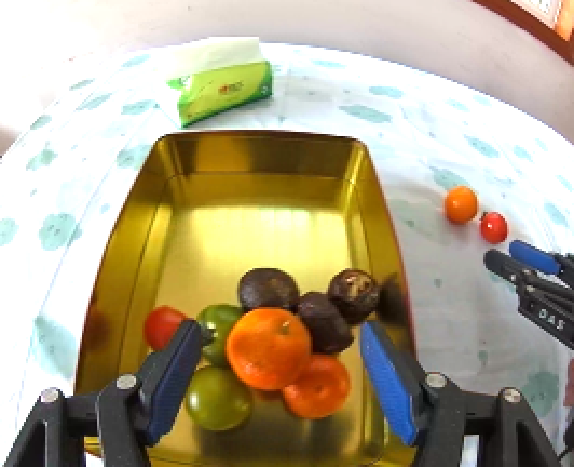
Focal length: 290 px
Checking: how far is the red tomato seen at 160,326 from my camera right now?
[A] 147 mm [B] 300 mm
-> [A]
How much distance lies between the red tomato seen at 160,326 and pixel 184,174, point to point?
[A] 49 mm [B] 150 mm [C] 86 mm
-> [B]
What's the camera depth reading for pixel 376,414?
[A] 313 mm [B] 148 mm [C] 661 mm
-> [B]
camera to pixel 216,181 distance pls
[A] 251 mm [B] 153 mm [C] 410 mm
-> [A]
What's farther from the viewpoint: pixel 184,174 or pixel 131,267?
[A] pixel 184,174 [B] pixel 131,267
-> [A]
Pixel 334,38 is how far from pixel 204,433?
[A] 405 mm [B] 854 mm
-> [B]
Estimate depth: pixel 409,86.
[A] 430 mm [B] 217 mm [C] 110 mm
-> [A]
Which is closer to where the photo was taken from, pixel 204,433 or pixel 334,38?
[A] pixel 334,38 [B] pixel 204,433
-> [B]
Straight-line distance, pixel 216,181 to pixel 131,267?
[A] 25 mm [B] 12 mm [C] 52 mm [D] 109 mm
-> [D]
